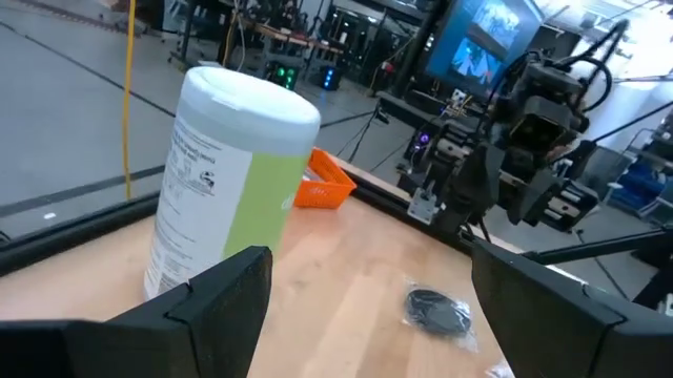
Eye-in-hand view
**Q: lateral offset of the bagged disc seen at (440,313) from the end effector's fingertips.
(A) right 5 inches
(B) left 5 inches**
A

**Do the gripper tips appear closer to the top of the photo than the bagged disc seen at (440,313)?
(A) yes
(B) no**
A

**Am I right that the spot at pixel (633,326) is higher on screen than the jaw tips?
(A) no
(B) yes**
A

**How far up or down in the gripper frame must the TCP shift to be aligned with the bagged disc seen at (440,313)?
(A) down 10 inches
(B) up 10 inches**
A

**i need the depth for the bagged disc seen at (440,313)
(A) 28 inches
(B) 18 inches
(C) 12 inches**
B

